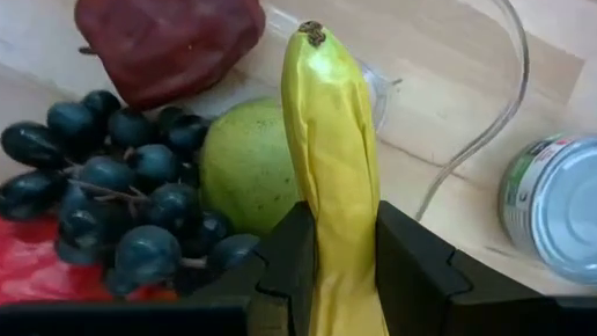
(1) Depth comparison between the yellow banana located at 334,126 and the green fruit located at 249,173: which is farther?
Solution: the green fruit
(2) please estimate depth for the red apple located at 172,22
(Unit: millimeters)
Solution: 150 millimeters
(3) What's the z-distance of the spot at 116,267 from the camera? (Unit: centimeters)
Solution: 11.5 centimeters
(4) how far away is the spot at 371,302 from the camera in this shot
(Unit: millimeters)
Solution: 93 millimeters
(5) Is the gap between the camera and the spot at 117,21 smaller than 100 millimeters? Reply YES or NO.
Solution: NO
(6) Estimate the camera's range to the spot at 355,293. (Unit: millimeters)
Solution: 92 millimeters
